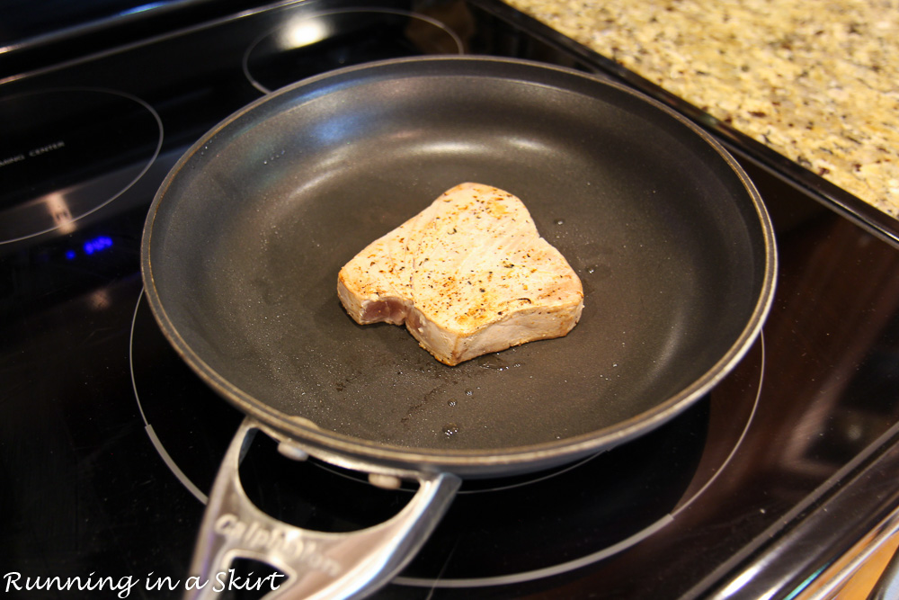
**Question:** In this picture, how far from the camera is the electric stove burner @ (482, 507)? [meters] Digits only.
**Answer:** 0.348

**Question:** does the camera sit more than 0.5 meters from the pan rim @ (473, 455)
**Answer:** no

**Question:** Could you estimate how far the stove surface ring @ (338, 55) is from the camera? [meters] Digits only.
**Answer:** 0.608

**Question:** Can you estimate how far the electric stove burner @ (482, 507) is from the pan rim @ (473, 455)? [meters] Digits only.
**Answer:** 0.064

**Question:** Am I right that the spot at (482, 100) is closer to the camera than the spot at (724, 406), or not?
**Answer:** no

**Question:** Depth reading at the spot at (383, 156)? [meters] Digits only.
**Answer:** 0.509

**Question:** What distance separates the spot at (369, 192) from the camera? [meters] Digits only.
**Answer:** 0.489

